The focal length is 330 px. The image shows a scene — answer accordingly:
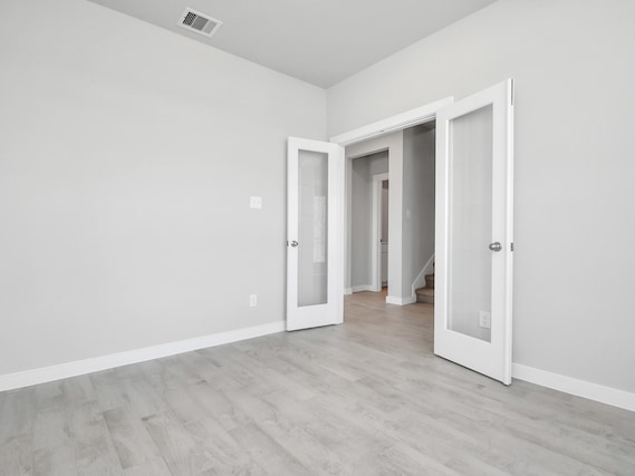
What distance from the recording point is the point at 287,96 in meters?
3.89

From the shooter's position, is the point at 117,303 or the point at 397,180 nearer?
the point at 117,303

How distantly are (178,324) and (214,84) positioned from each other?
237 cm

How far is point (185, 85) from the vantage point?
121 inches

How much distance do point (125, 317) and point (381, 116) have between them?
10.3 ft

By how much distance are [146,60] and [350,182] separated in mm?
4234

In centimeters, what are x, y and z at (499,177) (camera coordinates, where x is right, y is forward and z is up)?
(133, 250, 44)

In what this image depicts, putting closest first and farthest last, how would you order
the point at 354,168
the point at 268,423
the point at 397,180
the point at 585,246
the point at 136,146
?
the point at 268,423
the point at 585,246
the point at 136,146
the point at 397,180
the point at 354,168

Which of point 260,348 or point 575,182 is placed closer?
point 575,182

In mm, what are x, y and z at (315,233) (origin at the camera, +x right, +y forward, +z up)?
(-37, 4018, 56)

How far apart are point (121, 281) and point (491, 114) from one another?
327cm

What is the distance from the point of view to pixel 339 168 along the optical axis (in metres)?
4.09

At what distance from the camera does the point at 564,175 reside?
93.6 inches

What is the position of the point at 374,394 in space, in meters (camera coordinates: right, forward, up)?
(0.38, 2.27, -1.06)

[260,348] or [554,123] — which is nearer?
[554,123]

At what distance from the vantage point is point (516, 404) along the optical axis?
7.09 ft

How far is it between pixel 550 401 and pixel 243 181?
3093 millimetres

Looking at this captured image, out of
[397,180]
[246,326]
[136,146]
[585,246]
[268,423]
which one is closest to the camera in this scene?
[268,423]

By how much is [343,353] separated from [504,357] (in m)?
1.28

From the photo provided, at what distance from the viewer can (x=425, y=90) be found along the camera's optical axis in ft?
10.5

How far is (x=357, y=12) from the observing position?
2.79m

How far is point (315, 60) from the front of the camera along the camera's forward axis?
3.57 m

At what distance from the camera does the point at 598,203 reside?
2237mm
